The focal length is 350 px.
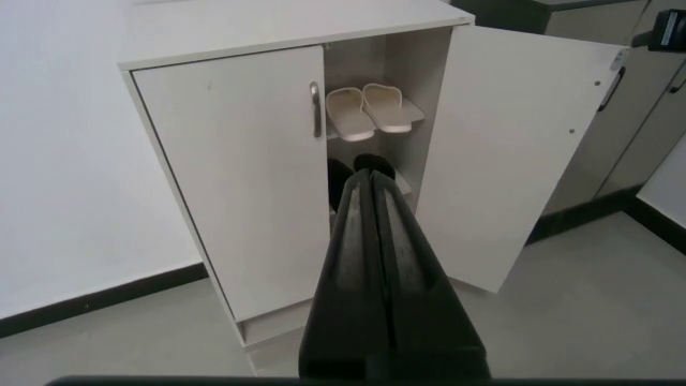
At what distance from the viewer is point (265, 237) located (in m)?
0.767

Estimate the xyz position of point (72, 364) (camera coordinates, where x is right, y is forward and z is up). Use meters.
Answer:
(-0.786, 1.023, -0.490)

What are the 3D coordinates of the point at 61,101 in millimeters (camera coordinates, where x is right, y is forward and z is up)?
(-597, 748, 204)

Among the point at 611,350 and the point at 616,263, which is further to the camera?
the point at 616,263

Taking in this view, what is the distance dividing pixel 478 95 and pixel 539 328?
33.42 inches

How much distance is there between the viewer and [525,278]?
1252mm

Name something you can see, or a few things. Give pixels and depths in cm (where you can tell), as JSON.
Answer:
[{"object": "black slippers", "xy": [341, 173]}, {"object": "white cabinet", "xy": [214, 44], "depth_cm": 49.7}, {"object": "door", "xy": [515, 150], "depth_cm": 72.1}, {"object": "white slippers", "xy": [373, 109], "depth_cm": 80.4}]

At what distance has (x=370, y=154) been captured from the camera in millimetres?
1066

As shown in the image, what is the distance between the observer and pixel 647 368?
1.041 metres

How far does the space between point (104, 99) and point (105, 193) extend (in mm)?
265

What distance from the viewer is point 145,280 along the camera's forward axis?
1.138 metres

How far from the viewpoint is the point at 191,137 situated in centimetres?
55.7

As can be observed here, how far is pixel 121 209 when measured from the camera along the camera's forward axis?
0.957 metres

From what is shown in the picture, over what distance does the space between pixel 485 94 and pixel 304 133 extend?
35.6cm

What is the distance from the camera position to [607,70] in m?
0.562

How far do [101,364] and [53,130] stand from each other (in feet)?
2.255

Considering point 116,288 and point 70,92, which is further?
point 116,288

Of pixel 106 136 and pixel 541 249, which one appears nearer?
pixel 106 136
